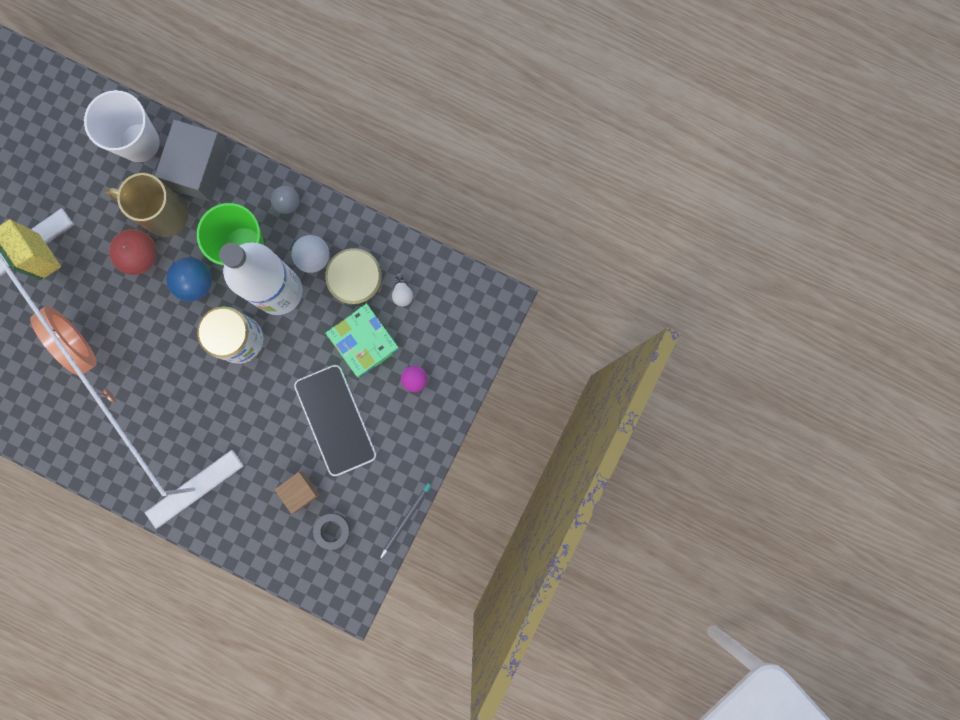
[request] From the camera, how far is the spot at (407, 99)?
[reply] It's about 2.50 m away.
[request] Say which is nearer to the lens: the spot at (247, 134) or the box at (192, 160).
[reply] The box at (192, 160) is nearer the lens.
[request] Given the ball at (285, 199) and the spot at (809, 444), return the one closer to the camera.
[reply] It's the ball at (285, 199).
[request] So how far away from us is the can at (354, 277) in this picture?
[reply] Approximately 1.57 m.
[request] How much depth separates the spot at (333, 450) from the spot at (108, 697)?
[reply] Just about 0.81 m.
